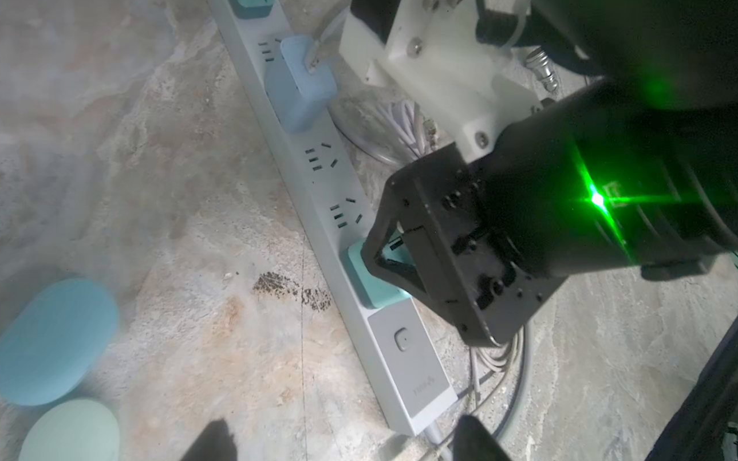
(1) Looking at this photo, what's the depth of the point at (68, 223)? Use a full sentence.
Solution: The z-distance from the camera to the point at (68, 223) is 21.7 cm.
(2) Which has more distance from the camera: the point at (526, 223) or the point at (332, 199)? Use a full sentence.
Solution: Seen from the camera, of the point at (332, 199) and the point at (526, 223) the further one is the point at (332, 199).
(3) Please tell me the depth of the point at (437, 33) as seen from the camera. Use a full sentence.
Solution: Looking through the camera, the point at (437, 33) is about 16.4 cm away.
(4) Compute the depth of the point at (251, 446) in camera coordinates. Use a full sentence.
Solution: The distance between the camera and the point at (251, 446) comes out to 23.4 cm.
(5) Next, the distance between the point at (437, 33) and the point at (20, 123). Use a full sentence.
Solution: Measured in 3D, the distance from the point at (437, 33) to the point at (20, 123) is 24.9 cm.
